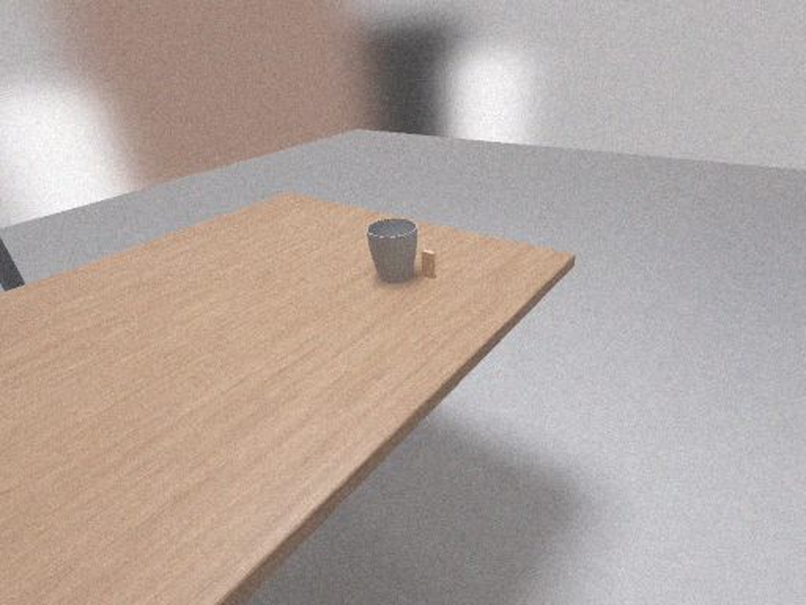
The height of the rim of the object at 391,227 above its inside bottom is 10 cm.
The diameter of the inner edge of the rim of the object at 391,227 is 9 cm.
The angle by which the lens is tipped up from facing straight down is 59 degrees.
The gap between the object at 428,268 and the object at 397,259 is 1 cm.
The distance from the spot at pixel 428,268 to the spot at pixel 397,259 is 7 cm.
